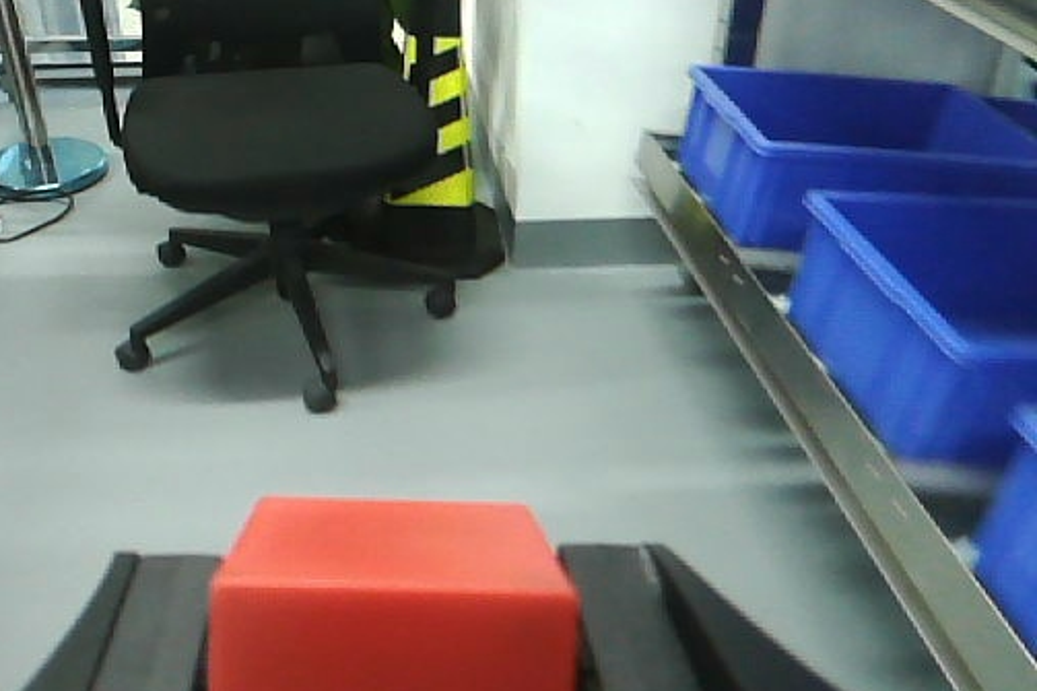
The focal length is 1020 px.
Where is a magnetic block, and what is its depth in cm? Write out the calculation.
Pixel: (392, 640)
Edge pixels: (209, 683), (576, 683)
Size in pixels = 576 - 209 = 367 px
Physical size ≈ 3.2 cm
Distance from the camera = focal length * physical size / size in pixels = 1020 * 3.2 / 367 = 8.9 cm
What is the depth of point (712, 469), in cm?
159.5
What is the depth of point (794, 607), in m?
1.36
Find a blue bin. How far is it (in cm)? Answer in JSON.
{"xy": [934, 333], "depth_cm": 101.0}
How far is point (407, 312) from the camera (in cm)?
200.6
